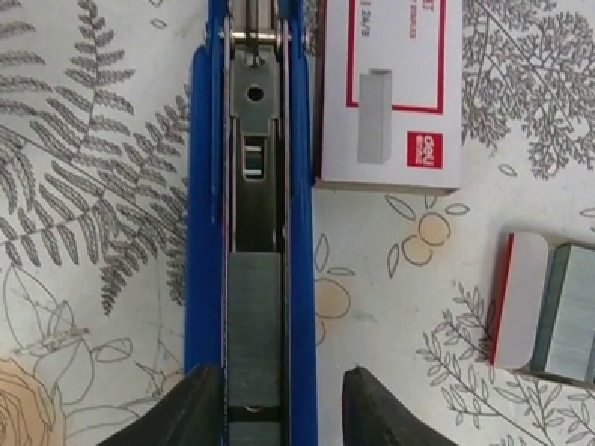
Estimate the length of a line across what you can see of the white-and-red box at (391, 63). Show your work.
Actual span ≈ 3.8 cm
Edge pixels: (322, 62), (461, 64)
Span in pixels = √((461 - 322)² + (64 - 62)²) = 139 px
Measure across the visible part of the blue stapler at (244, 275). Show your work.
Actual span ≈ 3.1 cm
Edge pixels: (187, 276), (312, 274)
Span in pixels = √((312 - 187)² + (276 - 274)²) = 125 px
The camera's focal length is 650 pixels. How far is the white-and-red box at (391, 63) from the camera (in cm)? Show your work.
Distance = focal length · actual span / span in pixels = 650 · 3.8 / 139 = 17.8 cm
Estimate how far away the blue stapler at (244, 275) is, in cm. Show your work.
Distance = focal length · actual span / span in pixels = 650 · 3.1 / 125 = 16.1 cm
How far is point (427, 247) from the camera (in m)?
0.18
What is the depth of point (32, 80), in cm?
17.8
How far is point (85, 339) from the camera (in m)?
0.17
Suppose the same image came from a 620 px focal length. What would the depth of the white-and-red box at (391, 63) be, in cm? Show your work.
Distance = focal length · actual span / span in pixels = 620 · 3.8 / 139 = 16.9 cm
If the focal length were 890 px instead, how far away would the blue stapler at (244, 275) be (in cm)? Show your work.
Distance = focal length · actual span / span in pixels = 890 · 3.1 / 125 = 22.1 cm
